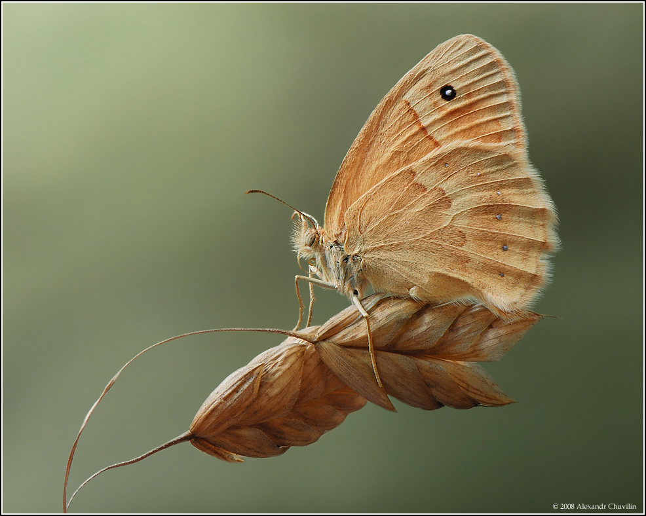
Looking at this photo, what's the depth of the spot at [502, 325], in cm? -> 3.1
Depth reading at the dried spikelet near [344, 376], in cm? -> 2.9
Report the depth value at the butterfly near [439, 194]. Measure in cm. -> 3.6
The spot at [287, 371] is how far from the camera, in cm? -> 3.0
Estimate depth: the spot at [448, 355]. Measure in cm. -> 3.0
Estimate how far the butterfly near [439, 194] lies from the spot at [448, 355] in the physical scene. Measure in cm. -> 1.1
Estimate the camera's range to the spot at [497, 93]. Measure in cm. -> 3.6
